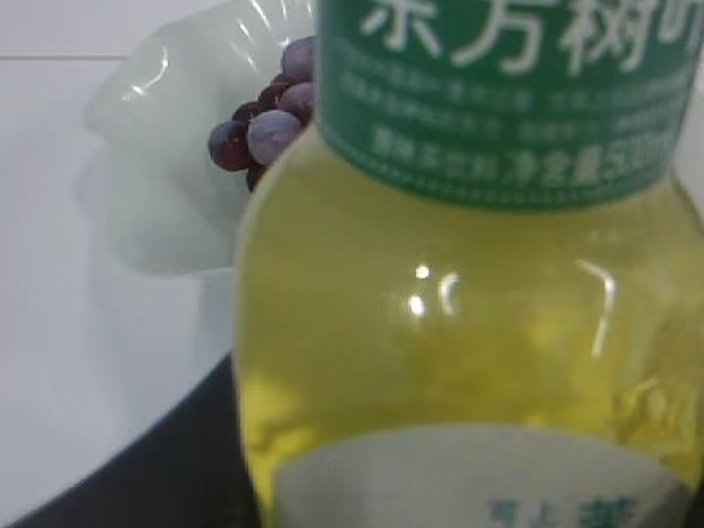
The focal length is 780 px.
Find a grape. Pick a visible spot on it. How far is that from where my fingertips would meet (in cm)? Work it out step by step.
Where the fingertips would meet: pixel (465, 367), depth ≈ 12.0 cm
Grape: pixel (272, 132), depth ≈ 24.4 cm
Forward = object depth − fingertip depth = 24.4 − 12.0 = 12.4 cm
Right of the fingertips ≈ -5.8 cm
Down from the fingertips ≈ -4.1 cm
Distance = √(forward² + right² + down²) = √(12.4² + (-5.8)² + (-4.1)²) = 14.3 cm
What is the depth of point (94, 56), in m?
0.380
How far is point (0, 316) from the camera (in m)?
0.252
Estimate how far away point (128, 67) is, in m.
0.279
